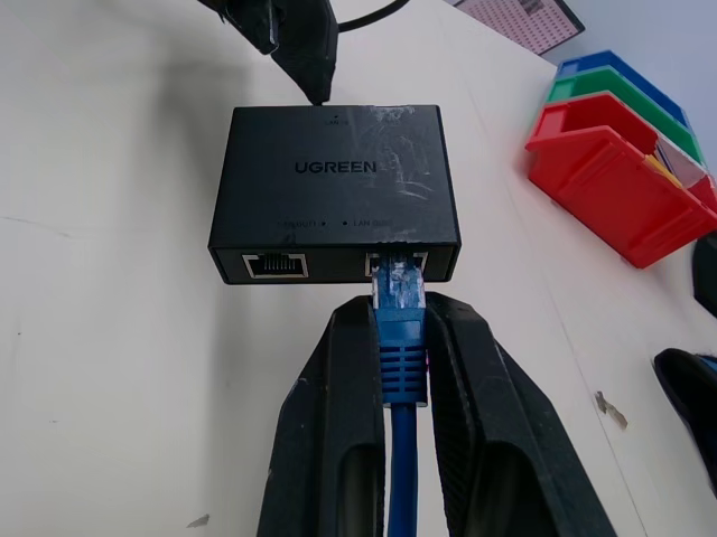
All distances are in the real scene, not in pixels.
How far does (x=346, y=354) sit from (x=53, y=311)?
0.13 metres

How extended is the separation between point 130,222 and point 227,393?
0.279ft

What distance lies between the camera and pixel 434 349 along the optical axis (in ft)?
0.28

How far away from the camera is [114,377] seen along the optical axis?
0.15 m

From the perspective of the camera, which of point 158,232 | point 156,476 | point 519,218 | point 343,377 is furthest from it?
point 519,218

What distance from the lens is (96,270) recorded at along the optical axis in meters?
0.17

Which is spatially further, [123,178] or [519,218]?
[519,218]

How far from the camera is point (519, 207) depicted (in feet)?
1.25

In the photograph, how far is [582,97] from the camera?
434mm

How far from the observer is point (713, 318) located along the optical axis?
464mm

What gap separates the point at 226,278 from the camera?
11.1 cm

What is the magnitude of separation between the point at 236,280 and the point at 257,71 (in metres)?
0.23

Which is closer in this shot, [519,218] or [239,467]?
[239,467]

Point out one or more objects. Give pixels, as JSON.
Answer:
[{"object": "blue Ethernet cable", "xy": [401, 336]}]

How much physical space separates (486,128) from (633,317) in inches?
8.75

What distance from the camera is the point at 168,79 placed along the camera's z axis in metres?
0.25

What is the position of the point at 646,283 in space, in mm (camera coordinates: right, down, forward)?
(285, 14, 423)

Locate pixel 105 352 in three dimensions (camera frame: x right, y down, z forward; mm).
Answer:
(-86, 29, 153)
